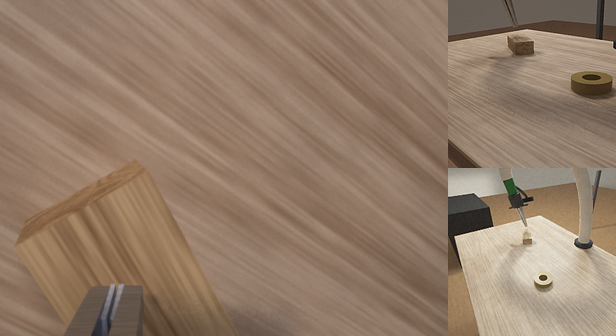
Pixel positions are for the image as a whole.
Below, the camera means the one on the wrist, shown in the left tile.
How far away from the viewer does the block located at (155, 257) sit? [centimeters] 14.8
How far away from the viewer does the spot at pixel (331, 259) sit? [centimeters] 21.2
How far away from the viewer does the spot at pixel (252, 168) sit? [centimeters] 19.2
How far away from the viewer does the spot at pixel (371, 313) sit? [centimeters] 22.4
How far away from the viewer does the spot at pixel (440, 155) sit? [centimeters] 22.3
